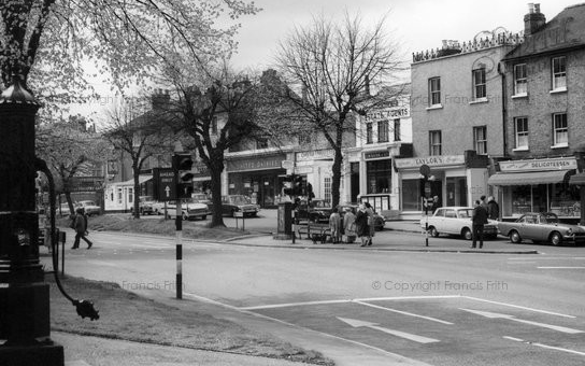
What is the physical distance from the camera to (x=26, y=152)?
5967mm

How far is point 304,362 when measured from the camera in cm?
873

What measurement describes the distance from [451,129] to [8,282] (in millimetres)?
42046

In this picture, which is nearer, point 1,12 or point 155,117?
point 1,12

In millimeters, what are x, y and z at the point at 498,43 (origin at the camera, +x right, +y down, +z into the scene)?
(11875, -8030, 43747)

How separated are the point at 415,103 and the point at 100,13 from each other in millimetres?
34728

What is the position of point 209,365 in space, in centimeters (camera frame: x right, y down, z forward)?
(-87, 190, 789)

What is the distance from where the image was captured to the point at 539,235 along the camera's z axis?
32143 mm

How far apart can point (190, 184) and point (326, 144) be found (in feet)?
136

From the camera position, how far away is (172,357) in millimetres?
8243

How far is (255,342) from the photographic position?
9.74 m

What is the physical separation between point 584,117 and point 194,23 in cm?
2790

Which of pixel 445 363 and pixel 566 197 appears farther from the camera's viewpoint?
pixel 566 197

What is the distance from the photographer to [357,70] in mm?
41154

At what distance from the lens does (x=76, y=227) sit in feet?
109

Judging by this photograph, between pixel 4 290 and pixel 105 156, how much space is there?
5454 cm

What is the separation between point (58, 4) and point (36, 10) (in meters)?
0.63

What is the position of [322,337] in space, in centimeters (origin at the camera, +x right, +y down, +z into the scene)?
(44, 230, 1131)

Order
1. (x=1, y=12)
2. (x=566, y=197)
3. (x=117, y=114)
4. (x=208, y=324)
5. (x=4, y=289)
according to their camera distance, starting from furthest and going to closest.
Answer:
(x=117, y=114) > (x=566, y=197) > (x=1, y=12) > (x=208, y=324) > (x=4, y=289)

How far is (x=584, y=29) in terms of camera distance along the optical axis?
131 ft

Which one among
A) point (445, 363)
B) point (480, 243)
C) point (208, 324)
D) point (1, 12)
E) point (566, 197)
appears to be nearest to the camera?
point (445, 363)

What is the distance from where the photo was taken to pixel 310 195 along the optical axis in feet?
130

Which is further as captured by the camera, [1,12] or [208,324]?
[1,12]
